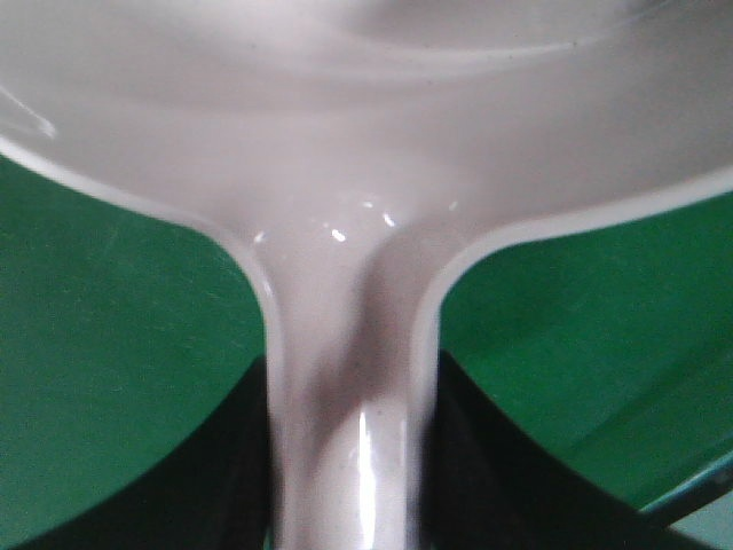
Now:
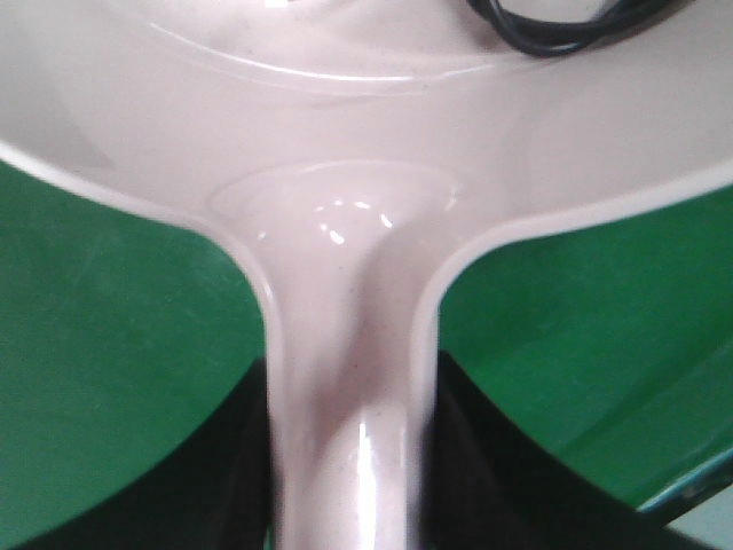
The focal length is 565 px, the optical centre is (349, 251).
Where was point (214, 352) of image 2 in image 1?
[231, 335]
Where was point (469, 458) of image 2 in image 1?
on the gripper
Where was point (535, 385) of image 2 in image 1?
[543, 375]
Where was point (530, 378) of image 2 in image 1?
[538, 369]
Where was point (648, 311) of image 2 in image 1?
[657, 306]
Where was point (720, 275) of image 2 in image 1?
[729, 273]
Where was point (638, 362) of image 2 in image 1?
[645, 356]
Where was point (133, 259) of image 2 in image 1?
[154, 244]
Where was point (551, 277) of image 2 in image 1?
[561, 271]
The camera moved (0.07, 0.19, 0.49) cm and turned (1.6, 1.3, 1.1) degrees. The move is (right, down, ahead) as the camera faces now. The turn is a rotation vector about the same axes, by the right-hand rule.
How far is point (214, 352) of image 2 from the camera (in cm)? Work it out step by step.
In image 1: (231, 335)
Lens distortion: small
With the camera's turn undone = (231, 335) rotated by (-1.6, -1.3, -1.1) degrees = (219, 354)
Shift in x = 219 - 214 = 5 px, too small to triangulate
Estimated depth ≈ 21.9 cm
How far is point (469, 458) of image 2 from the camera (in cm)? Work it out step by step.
In image 1: it moves with the camera, so can't triangulate
Estimated depth ≈ 9.5 cm
